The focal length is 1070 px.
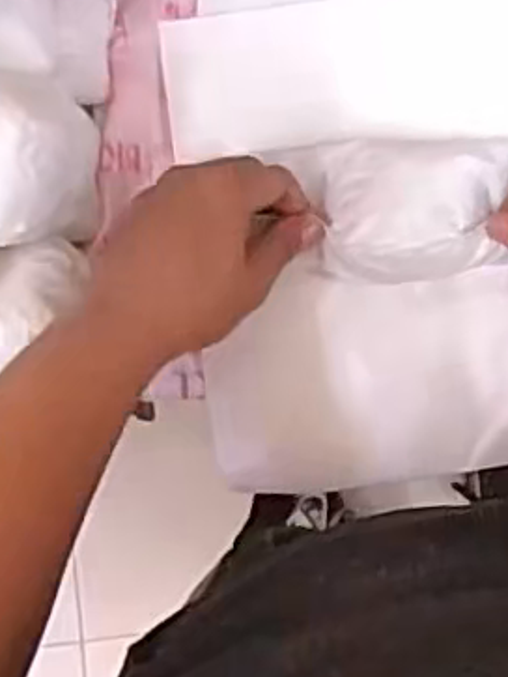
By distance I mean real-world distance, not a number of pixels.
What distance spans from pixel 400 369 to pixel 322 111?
150 millimetres

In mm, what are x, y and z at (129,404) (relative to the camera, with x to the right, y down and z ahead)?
(-52, 28, 455)

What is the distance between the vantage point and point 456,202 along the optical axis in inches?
21.04

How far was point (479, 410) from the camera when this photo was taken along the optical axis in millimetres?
546

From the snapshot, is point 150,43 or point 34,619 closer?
point 34,619

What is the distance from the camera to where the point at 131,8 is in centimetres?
58.7

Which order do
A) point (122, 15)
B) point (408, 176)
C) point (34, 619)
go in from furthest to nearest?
point (122, 15) → point (408, 176) → point (34, 619)

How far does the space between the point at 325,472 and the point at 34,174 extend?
0.684 feet

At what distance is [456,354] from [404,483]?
7.2cm

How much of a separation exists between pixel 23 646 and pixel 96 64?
1.038 ft

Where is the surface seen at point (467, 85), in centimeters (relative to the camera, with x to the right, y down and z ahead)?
(11.9, -14.1, 58.2)

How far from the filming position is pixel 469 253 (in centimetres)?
54.4

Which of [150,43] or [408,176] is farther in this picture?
[150,43]

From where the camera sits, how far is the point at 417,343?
554 millimetres

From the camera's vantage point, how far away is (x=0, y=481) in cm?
41.1

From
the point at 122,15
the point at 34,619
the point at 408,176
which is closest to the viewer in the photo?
the point at 34,619

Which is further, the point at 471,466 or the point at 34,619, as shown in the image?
the point at 471,466

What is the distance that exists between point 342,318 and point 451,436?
0.271 ft

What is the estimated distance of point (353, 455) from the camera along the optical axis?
554 mm

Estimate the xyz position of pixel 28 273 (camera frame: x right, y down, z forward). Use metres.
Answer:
(-0.111, -0.032, 0.534)

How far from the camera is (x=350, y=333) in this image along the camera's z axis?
1.830ft

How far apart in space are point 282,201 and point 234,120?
7.7 centimetres

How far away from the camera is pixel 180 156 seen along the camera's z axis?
22.95 inches
